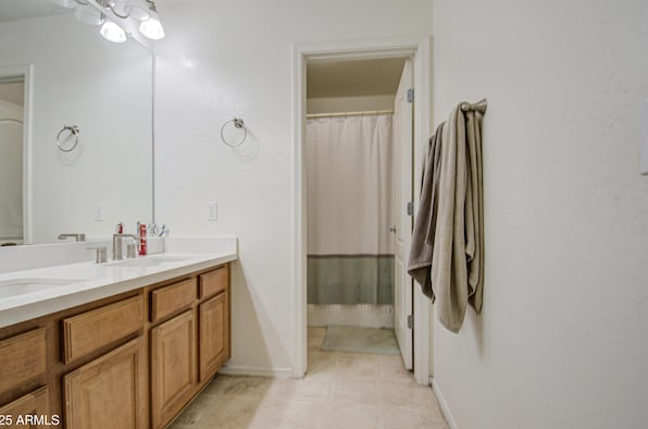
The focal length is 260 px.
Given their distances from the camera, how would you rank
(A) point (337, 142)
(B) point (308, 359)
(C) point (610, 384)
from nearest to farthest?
(C) point (610, 384) → (B) point (308, 359) → (A) point (337, 142)

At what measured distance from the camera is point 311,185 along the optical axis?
2.67 metres

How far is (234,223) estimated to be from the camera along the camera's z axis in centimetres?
180

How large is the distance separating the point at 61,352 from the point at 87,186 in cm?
109

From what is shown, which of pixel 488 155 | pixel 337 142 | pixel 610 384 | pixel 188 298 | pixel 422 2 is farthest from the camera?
pixel 337 142

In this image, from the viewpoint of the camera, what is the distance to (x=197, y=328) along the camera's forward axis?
4.77ft

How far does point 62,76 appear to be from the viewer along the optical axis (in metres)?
1.38

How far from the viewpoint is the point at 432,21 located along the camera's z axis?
162cm

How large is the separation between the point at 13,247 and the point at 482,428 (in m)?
2.06

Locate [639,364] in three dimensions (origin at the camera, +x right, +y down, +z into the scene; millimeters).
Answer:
(519, 245, 419)

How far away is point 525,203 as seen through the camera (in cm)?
73

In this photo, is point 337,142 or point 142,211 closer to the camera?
point 142,211

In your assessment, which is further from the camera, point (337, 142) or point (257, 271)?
point (337, 142)

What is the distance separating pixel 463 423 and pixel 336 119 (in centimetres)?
243

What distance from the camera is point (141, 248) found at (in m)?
1.68

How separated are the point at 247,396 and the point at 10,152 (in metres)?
1.67

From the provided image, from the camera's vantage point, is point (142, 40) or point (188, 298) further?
point (142, 40)

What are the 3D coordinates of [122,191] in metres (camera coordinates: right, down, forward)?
(-1.29, -0.15, 1.71)

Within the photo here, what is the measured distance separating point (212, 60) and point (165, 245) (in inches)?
51.6

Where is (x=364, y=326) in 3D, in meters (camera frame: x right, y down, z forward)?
(0.40, 1.09, 2.56)

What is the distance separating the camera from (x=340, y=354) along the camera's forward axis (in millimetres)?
2042

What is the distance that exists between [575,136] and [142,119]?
2.24 metres

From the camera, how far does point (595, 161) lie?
50 centimetres
